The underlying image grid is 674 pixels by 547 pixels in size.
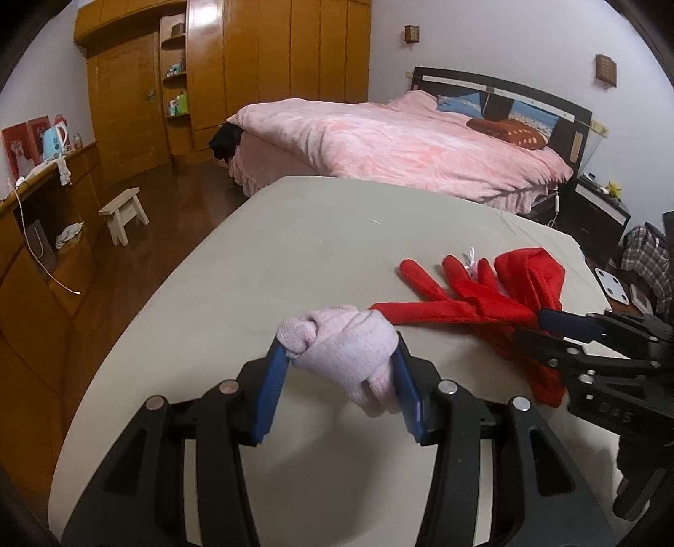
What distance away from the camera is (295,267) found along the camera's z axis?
253 millimetres

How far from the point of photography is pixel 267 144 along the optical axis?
0.933 meters

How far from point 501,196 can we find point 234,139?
1421 mm

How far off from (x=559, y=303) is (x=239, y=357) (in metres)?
0.287

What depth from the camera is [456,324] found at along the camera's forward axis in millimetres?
200

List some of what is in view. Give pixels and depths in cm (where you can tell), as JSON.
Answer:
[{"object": "red glove", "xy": [455, 307], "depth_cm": 18.1}, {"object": "pink cover", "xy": [400, 147], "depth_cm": 57.7}, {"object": "small white scrap", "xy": [471, 255], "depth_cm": 26.7}, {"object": "grey-beige table", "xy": [294, 236], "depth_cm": 29.4}, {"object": "small stool", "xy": [124, 211], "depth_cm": 114.2}, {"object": "nightstand", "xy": [598, 215]}]

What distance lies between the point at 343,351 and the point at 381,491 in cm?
9.7

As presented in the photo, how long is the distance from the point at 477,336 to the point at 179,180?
2610 mm

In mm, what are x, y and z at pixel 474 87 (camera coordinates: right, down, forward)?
(1265, -1761, 1684)

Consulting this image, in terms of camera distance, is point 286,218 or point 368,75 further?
point 368,75

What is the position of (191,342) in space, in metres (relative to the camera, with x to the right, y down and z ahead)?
(-0.119, 0.054, 0.181)

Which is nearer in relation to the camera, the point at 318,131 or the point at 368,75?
the point at 318,131

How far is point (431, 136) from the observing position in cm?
71.7

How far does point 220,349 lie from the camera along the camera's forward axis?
0.588ft

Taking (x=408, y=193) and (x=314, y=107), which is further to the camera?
(x=314, y=107)

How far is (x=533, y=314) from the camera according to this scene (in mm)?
159

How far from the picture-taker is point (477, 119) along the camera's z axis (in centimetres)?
132.3

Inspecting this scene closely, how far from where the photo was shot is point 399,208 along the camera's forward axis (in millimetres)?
352
